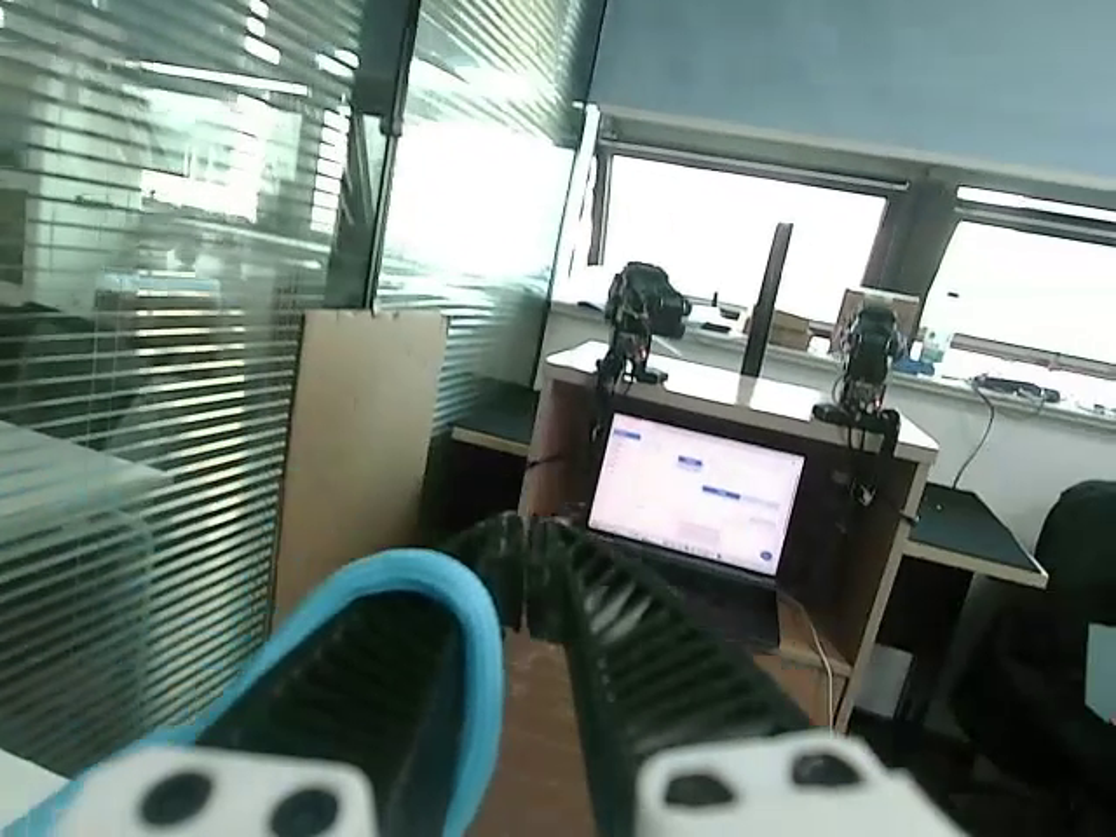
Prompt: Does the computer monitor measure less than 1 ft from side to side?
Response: yes

